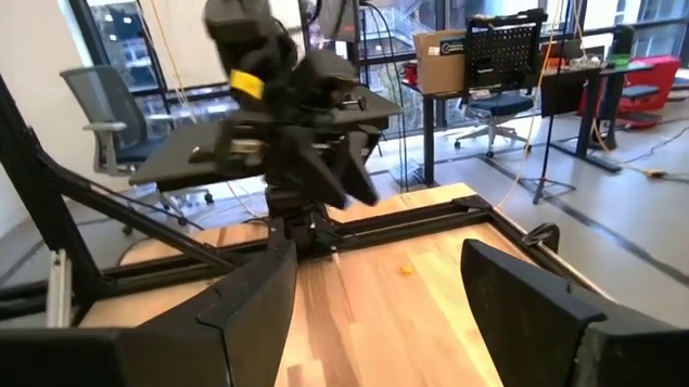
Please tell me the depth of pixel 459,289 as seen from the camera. 52.9cm.
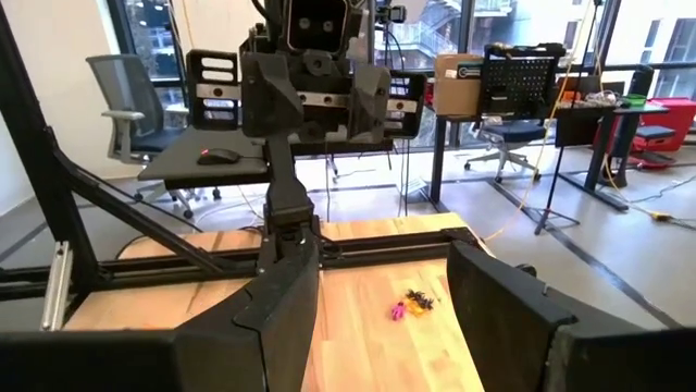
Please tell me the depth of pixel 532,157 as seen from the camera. 350.8cm.
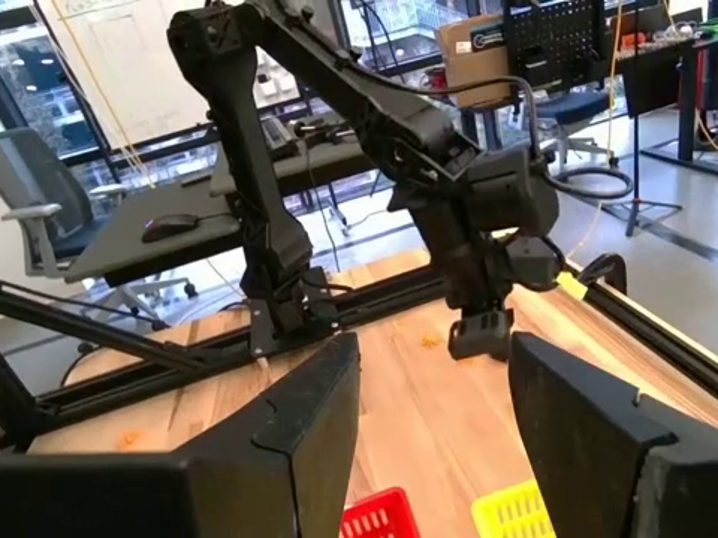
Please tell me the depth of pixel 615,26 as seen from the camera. 215.1cm.
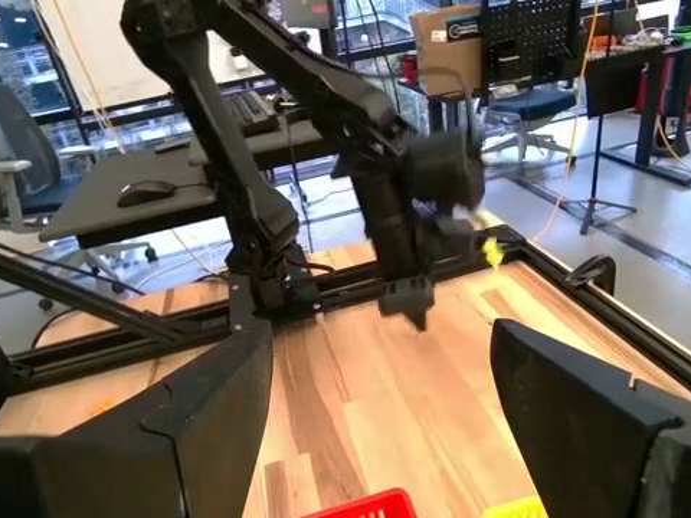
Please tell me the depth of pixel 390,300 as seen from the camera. 45.4cm.
